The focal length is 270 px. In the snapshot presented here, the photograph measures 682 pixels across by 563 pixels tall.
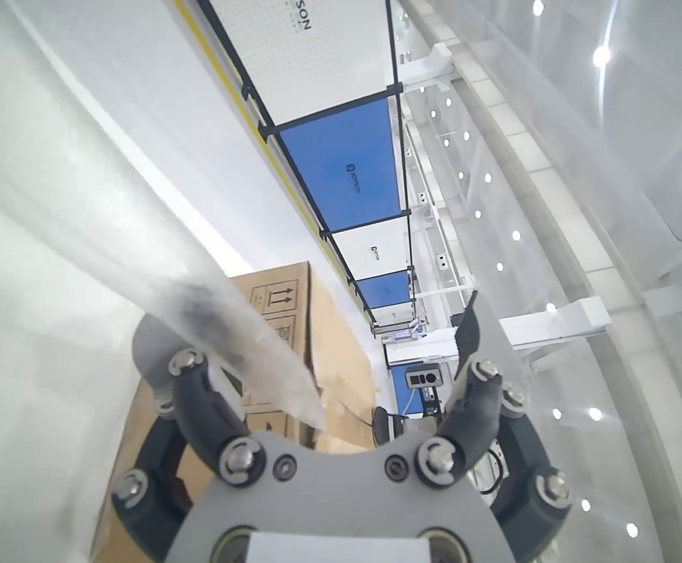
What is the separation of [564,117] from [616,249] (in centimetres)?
236.0

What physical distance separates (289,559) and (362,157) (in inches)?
106.38

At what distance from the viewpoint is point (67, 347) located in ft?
0.612

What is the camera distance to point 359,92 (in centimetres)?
198.0

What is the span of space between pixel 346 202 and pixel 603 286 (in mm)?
4493

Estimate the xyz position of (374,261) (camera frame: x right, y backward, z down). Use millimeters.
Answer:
(493, -3884, -293)

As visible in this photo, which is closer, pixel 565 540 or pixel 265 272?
pixel 265 272

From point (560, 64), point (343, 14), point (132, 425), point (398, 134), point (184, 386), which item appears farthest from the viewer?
point (560, 64)

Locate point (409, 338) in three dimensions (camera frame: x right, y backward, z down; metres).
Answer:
(1.562, -6.033, 1.289)

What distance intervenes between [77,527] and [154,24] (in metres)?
1.882

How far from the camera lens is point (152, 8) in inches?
45.93

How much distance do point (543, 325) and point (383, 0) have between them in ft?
16.697

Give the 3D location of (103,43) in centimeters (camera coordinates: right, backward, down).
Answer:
(-90.0, -89.8, -90.2)

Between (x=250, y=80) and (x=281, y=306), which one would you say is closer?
(x=281, y=306)

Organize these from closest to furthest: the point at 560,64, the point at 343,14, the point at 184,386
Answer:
the point at 184,386, the point at 343,14, the point at 560,64

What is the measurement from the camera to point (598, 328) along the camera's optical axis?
402.4cm

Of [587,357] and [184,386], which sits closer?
[184,386]

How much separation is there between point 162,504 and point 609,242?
20.225ft

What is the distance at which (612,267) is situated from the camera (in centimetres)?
416.0

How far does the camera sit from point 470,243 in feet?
20.921

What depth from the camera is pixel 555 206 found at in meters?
4.785

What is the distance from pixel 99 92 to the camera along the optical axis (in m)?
0.863

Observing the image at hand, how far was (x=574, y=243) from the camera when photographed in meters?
4.477
